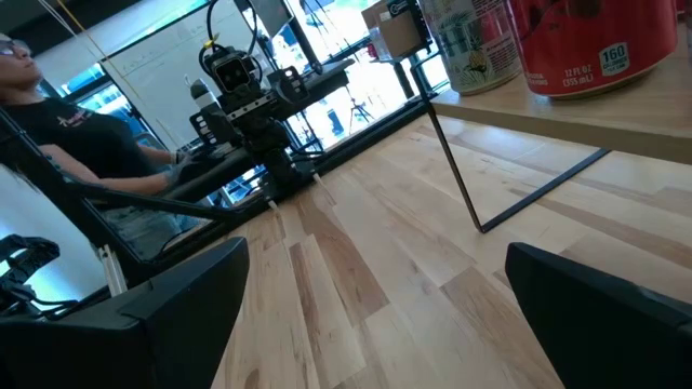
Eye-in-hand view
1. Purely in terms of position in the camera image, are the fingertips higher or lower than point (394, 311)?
The fingertips are higher in the camera image.
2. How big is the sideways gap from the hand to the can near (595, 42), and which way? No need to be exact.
Approximately 10 centimeters to the right.
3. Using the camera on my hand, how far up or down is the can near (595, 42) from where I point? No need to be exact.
Moving 7 centimeters up aligns it.
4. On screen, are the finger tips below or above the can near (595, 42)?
The finger tips appear below the can near (595, 42) in the photo.
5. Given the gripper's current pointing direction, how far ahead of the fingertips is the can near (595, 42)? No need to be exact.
Roughly 8 centimeters ahead of the tips.
